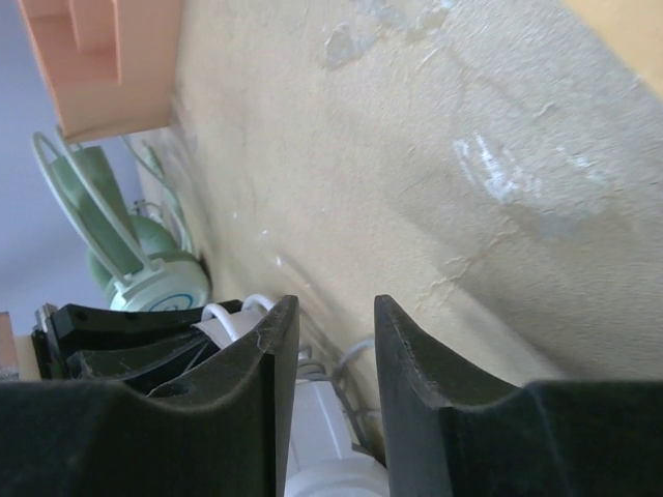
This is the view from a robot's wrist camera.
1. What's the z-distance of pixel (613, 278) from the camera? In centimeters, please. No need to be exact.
About 10 cm
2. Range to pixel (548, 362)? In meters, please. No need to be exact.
About 0.13 m
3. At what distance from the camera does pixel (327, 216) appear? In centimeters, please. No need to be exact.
About 21 cm
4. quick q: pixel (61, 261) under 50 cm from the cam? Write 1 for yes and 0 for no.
0
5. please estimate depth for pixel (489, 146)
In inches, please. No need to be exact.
About 5 in
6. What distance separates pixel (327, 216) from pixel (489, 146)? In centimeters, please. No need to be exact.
About 10 cm
